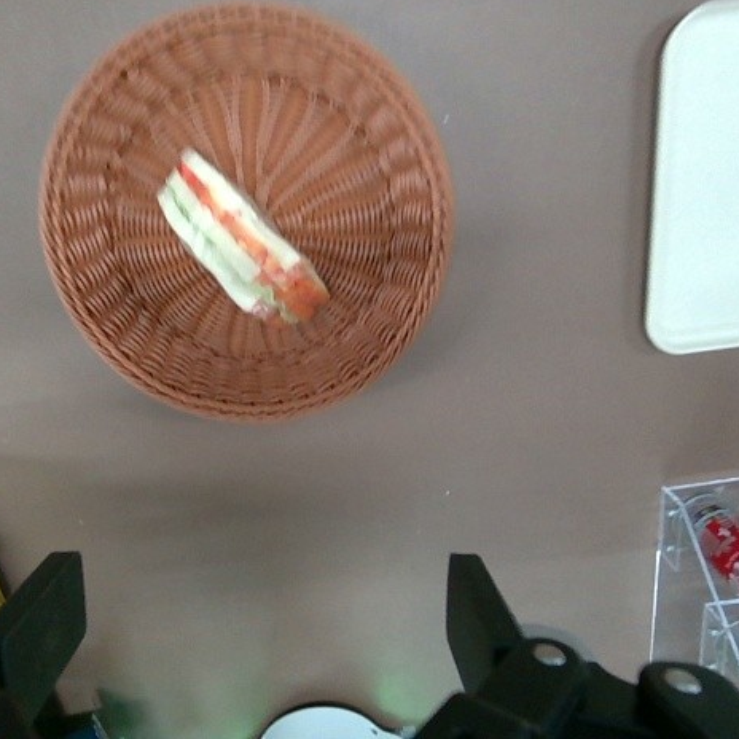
the sandwich less than 700mm from the end effector fingertips
A. Yes B. No
=> A
For the next grasp on the shallow reddish-brown wicker basket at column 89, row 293, shift left or shift right?
A. left B. right
=> A
Robot, how far forward along the tool axis is the shallow reddish-brown wicker basket from your fingertips?
A. 97mm B. 143mm C. 314mm D. 212mm
=> C
